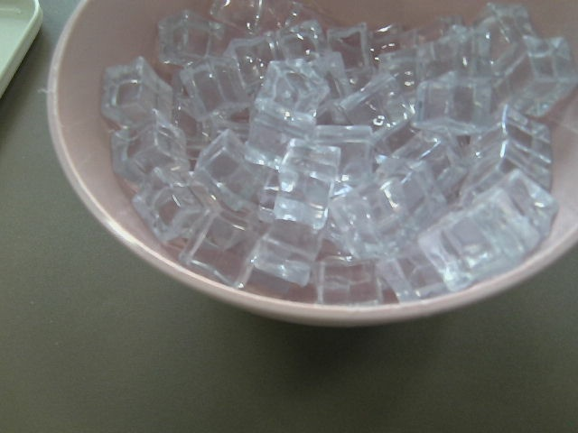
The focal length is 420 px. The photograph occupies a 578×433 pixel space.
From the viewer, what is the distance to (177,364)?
0.621ft

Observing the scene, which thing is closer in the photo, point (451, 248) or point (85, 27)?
point (451, 248)

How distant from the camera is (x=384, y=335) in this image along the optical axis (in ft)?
0.631

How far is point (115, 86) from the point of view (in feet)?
0.559

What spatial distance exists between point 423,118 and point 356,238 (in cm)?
6.5

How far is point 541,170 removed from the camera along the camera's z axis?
0.495ft

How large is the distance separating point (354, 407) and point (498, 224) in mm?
98

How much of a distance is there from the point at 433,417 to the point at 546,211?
99mm

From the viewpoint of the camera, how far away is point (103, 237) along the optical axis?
21.9cm

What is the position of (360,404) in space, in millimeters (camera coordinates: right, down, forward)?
(31, 80, 180)

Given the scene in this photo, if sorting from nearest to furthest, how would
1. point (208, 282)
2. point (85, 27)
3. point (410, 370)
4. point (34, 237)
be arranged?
point (208, 282)
point (85, 27)
point (410, 370)
point (34, 237)

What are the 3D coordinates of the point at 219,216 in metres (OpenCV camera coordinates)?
(-0.027, -0.001, 0.159)

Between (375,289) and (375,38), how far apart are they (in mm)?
135

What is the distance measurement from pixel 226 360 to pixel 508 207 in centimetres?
13.2

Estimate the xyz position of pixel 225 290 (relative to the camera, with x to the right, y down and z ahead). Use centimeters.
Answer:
(-1.6, 1.7, 10.2)

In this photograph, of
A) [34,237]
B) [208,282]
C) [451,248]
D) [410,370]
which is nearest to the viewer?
[208,282]

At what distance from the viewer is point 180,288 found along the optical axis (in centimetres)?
20.5

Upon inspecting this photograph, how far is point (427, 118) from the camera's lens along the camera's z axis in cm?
17.9

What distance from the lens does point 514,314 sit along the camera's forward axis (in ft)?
0.641

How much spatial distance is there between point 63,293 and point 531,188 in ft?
0.683

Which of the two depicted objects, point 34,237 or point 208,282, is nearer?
point 208,282

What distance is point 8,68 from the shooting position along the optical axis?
0.273 meters

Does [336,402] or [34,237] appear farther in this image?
[34,237]
